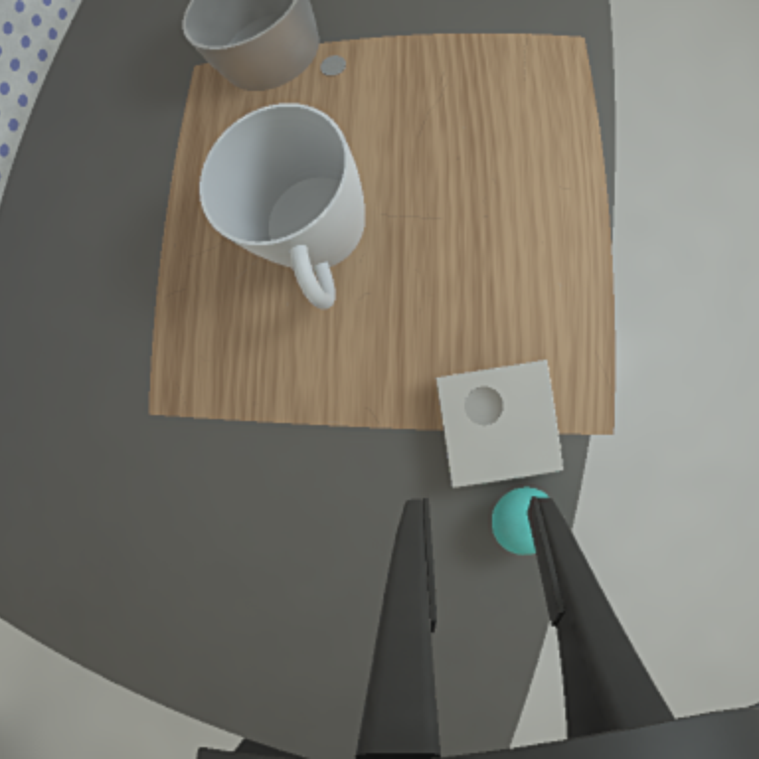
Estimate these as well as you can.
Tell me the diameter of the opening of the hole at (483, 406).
24 mm
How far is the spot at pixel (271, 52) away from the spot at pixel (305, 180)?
106 mm
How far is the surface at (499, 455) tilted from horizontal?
0 deg
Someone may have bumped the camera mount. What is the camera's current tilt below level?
80 deg
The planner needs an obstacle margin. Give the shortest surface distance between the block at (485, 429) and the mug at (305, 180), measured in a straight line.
79 mm
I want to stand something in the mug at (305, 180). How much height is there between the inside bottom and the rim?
87 mm
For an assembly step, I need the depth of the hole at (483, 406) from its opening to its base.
7 mm
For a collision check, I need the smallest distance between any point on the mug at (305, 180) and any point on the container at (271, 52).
84 mm
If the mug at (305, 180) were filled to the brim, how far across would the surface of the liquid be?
88 mm
